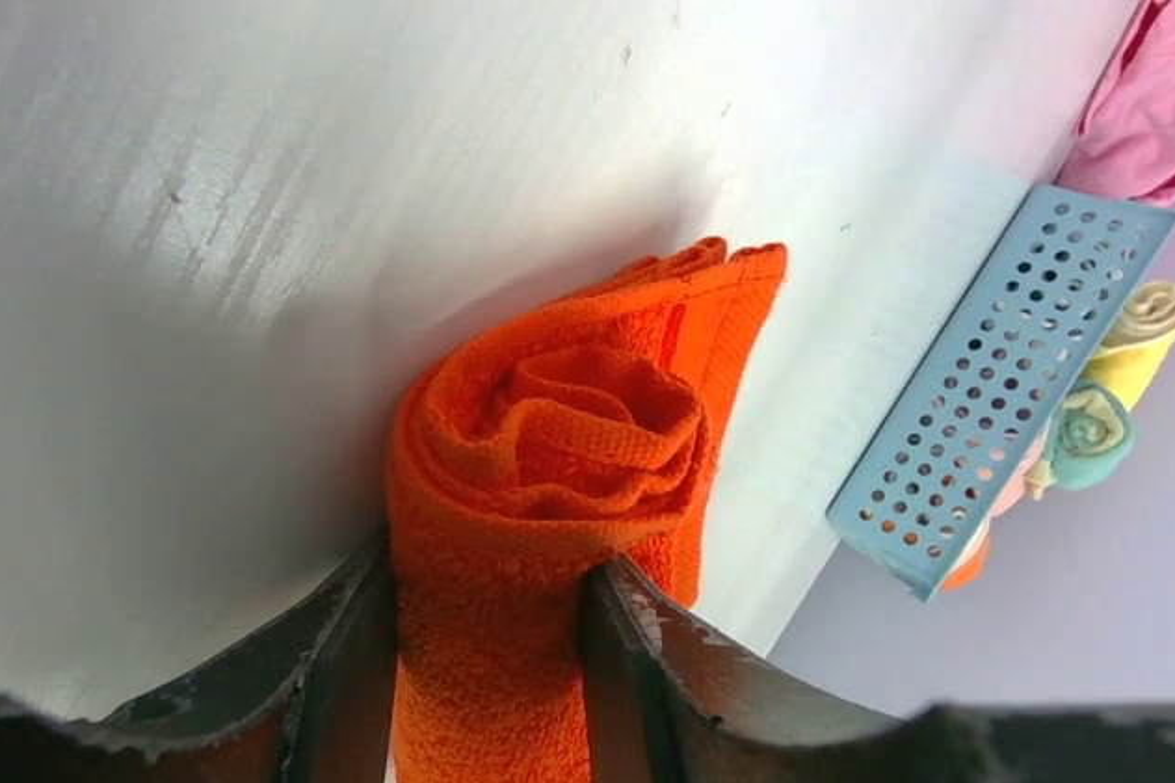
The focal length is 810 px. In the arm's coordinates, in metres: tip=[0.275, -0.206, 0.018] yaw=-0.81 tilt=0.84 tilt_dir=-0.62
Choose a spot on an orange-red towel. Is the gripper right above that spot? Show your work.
Orange-red towel: at (562, 419)
Going straight down, the gripper lands at: (432, 513)
Offset right in the picture ~ 0.008 m
Offset up in the picture ~ 0.033 m
Picture right, in the arm's axes = (cos(yaw), sin(yaw)) = (cos(-0.81), sin(-0.81)) = (0.689, -0.724)
Picture up, in the arm's axes = (-sin(yaw), cos(yaw)) = (0.724, 0.689)
Move = offset right * picture right + offset up * picture up = 0.008 * (0.689, -0.724) + 0.033 * (0.724, 0.689) = (0.029, 0.017) m
Target = tip + move = (0.275, -0.206) + (0.029, 0.017) = (0.304, -0.189) m
Length of the move = sqrt(0.029**2 + 0.017**2) = 0.034 m
Lined up (within 0.02 m)? 0.034 >= 0.02, so no
